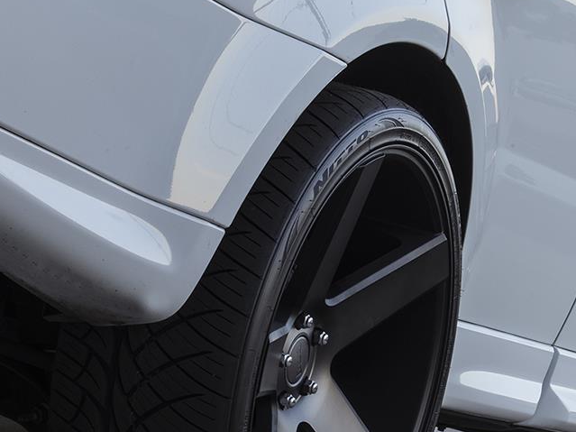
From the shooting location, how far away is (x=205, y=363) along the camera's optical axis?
7.20 ft

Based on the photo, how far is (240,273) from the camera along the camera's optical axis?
2.20 metres

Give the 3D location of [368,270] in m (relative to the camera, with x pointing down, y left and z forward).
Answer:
(0.09, -0.13, 2.55)

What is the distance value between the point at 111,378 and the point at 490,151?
2.72ft

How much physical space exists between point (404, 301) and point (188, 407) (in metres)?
0.50

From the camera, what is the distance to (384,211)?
264 cm

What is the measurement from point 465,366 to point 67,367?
87cm

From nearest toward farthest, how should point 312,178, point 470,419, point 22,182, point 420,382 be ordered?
point 22,182, point 312,178, point 420,382, point 470,419

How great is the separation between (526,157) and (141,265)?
1.01 metres

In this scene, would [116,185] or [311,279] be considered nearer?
[116,185]

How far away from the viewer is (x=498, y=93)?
2.66 meters

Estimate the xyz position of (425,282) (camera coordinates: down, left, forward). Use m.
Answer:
(0.11, -0.23, 2.58)

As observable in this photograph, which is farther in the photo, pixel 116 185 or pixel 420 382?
pixel 420 382

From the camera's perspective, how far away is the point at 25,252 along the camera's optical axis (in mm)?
1951

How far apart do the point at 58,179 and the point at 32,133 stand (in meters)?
0.07

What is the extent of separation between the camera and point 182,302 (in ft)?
6.89

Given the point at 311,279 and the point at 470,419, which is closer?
the point at 311,279

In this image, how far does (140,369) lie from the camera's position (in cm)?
222

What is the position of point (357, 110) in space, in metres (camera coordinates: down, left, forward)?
(-0.16, -0.11, 2.36)

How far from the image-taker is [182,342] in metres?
2.20

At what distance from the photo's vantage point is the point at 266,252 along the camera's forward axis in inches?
87.0

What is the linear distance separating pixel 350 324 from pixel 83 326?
1.54ft

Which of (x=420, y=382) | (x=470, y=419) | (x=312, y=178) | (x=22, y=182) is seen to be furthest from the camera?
(x=470, y=419)
